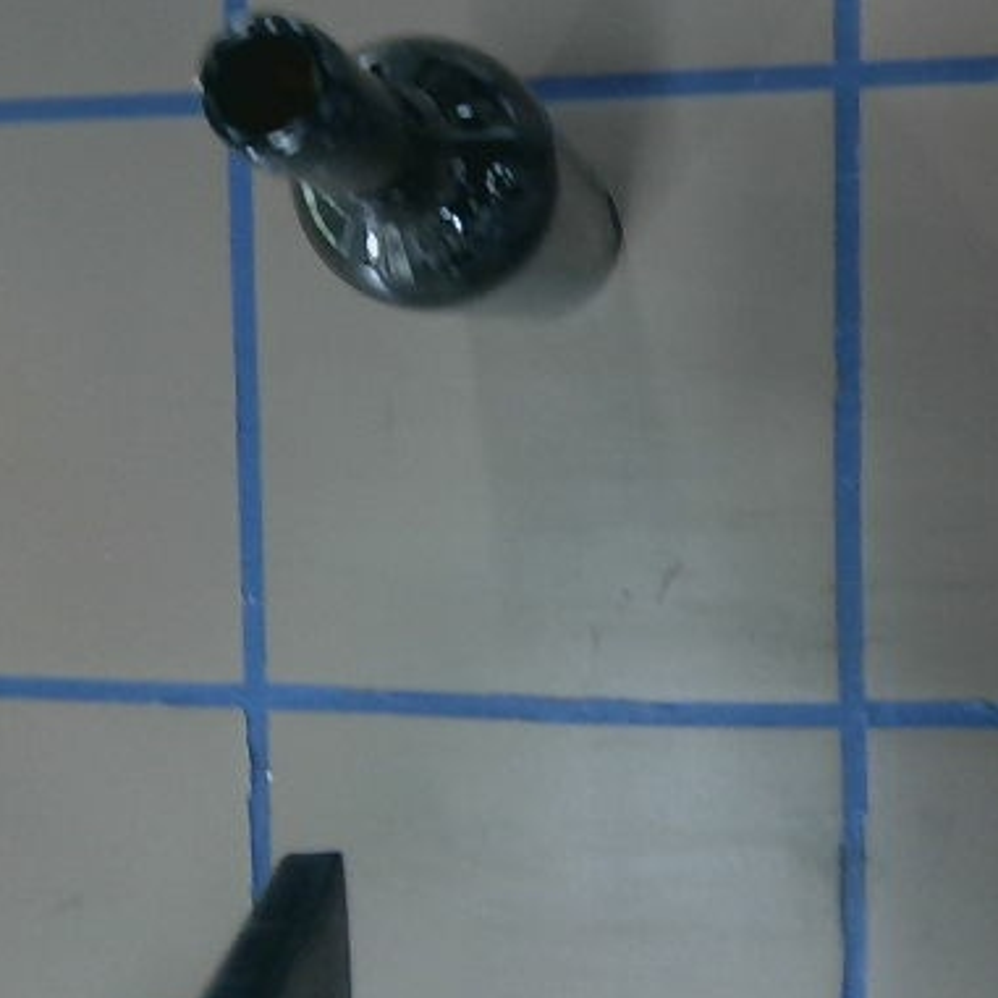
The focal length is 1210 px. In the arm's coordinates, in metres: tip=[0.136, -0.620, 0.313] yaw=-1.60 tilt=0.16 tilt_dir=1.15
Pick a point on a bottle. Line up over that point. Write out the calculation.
Bottle: at (441, 195)
Where the gripper would land: (763, 552)
Error right in the picture ≈ -0.073 m
Error up in the picture ≈ 0.111 m
Picture right, in the arm's axes = (cos(yaw), sin(yaw)) = (cos(-1.60), sin(-1.60)) = (-0.029, -1.000)
Picture up, in the arm's axes = (-sin(yaw), cos(yaw)) = (1.000, -0.029)
Move = error right × picture right + error up × picture up = -0.073 × (-0.029, -1.000) + 0.111 × (1.000, -0.029) = (0.113, 0.070) m
Goal = tip + move = (0.136, -0.620) + (0.113, 0.070) = (0.249, -0.550) m
Length of the move = √(0.113² + 0.070²) = 0.133 m
Lined up before the move (within 0.02 m)? 0.133 ≥ 0.02, so no
